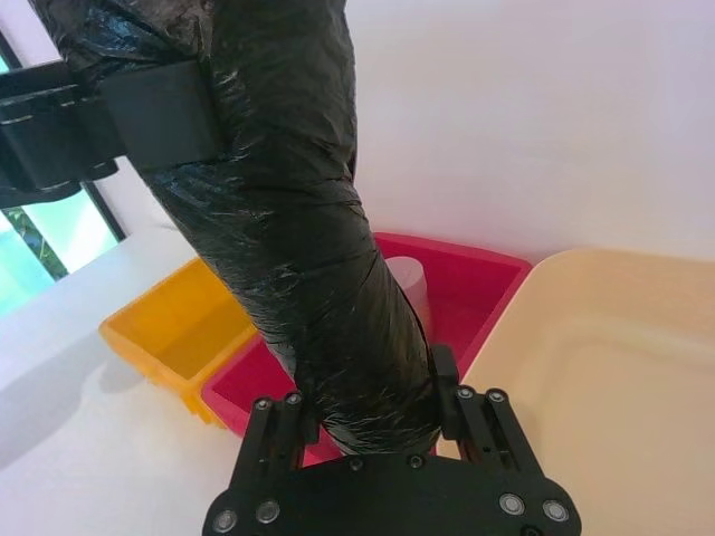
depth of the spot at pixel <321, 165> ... 0.124 m.
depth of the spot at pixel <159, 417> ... 0.426 m.
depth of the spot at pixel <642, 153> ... 0.303 m.
